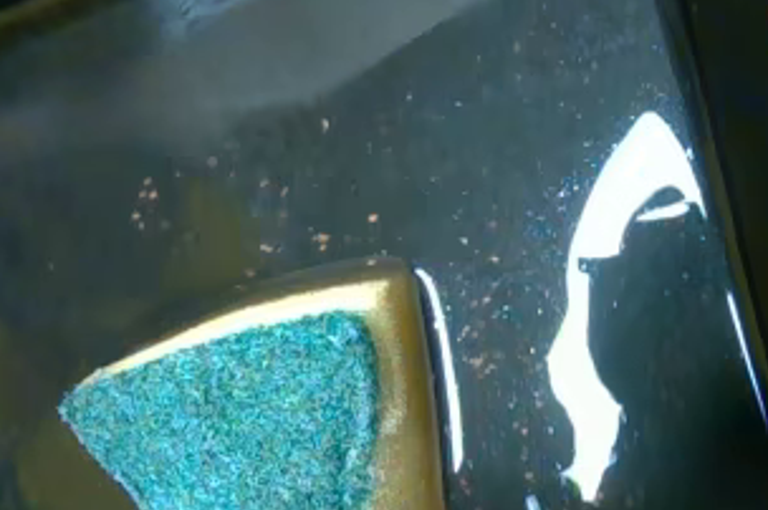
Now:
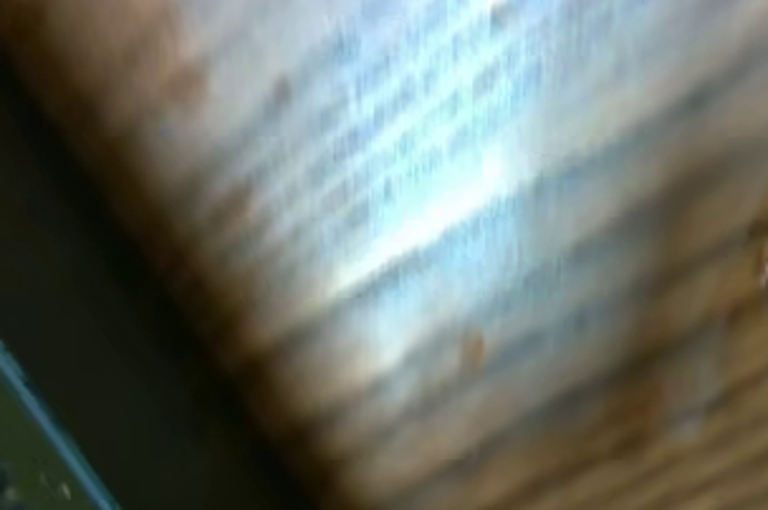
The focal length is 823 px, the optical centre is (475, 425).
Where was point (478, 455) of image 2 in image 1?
out of view
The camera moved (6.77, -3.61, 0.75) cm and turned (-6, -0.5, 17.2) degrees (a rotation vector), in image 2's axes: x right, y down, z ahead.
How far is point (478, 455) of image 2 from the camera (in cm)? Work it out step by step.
Match in image 1: out of view, so can't triangulate
Depth ≈ 11.8 cm
